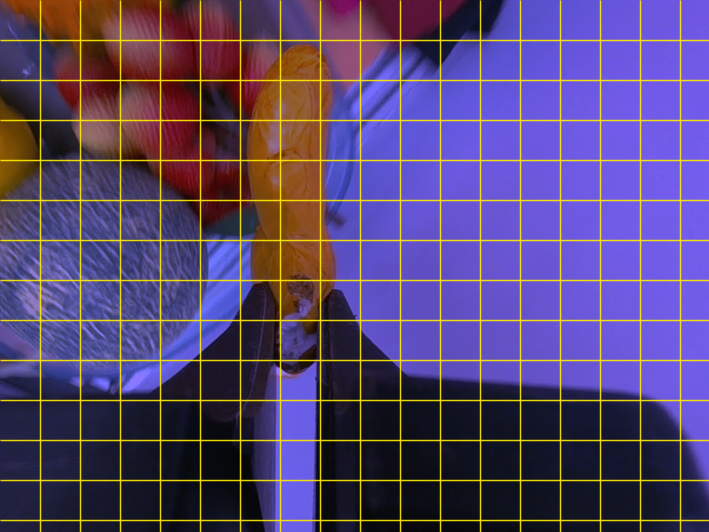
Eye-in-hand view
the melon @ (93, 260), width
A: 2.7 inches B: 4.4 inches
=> B
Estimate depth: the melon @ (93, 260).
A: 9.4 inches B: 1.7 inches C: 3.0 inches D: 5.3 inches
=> A
